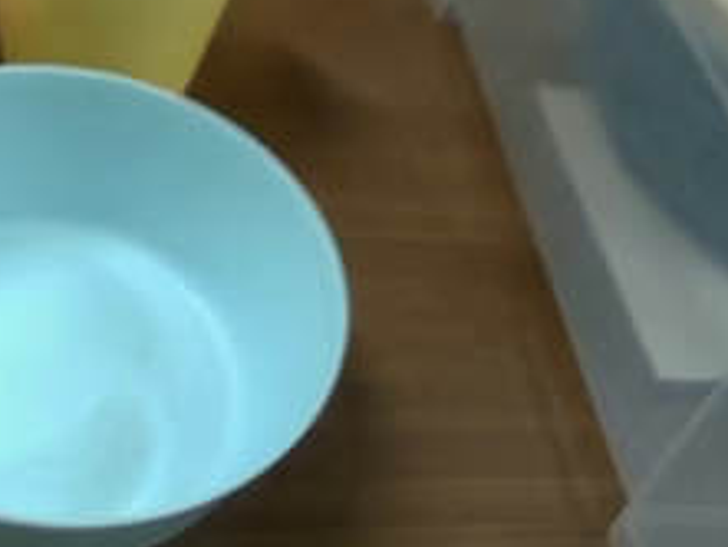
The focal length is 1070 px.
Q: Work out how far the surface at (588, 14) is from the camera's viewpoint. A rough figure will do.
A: 30 centimetres
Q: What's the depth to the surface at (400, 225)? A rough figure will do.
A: 32 centimetres
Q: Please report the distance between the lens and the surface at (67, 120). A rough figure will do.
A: 26 centimetres
